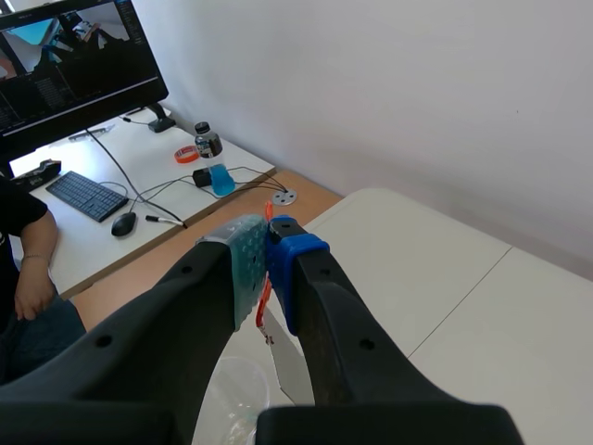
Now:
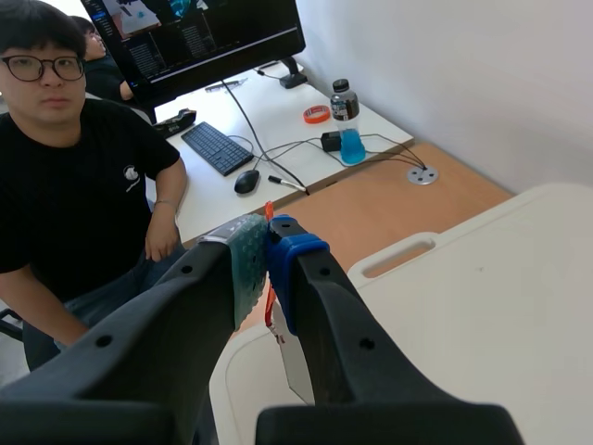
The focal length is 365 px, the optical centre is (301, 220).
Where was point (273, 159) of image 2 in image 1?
[149, 200]
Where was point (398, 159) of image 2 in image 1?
[264, 186]
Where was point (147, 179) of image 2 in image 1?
[12, 237]
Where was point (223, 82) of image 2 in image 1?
[88, 130]
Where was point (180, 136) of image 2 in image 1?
[44, 188]
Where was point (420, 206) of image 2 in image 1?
hidden
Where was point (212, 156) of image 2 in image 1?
[84, 204]
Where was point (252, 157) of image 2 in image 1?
[127, 200]
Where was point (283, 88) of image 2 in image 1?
[153, 132]
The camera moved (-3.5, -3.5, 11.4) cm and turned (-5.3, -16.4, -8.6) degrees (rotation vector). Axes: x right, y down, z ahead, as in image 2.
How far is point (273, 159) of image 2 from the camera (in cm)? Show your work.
Same point in image 1: (149, 200)
Lens distortion: small
Corrected for the turn = (149, 200) rotated by (5.3, 16.4, 8.6) degrees = (267, 155)
Disparity in x = 267 − 273 = -6 px, too small to triangulate
Depth by eye ≈ 111.0 cm
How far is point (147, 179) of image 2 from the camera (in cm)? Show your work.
Same point in image 1: (12, 237)
Lens distortion: too large to triangulate
Depth by eye ≈ 110.6 cm
